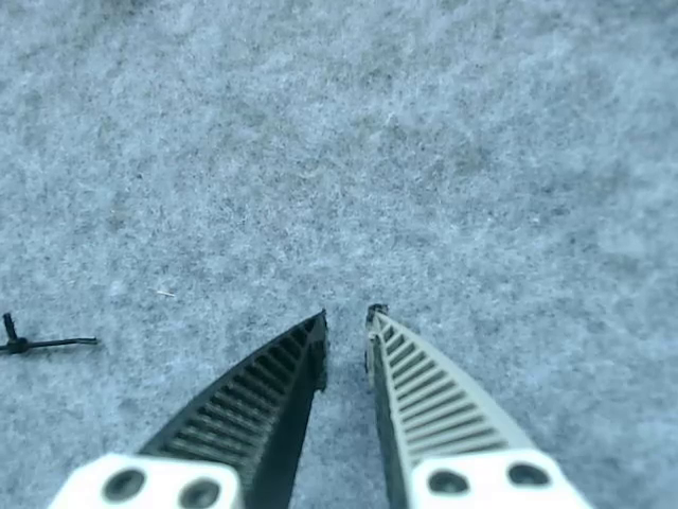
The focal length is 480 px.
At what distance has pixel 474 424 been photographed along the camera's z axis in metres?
0.086

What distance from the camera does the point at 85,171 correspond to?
16.1cm

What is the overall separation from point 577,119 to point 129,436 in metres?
0.159

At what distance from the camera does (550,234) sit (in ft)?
0.390

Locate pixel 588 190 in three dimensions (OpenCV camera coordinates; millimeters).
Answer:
(61, -16, 117)

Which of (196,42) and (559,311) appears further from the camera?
(196,42)

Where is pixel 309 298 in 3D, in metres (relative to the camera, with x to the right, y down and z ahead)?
(-0.008, 0.013, 0.137)

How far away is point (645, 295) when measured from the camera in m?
0.113

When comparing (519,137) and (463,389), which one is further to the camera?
(519,137)

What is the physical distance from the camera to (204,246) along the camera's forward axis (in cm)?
14.7

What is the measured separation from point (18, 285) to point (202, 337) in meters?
0.075

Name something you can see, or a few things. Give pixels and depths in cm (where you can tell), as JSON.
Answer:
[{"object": "bare grey worktop", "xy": [477, 159], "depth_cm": 12.4}, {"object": "black cable tie", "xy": [17, 346]}]

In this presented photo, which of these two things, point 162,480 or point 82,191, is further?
point 82,191

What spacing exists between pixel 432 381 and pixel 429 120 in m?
0.069

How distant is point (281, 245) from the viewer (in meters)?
0.140

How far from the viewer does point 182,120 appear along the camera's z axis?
0.150m

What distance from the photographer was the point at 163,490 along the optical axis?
2.73 inches
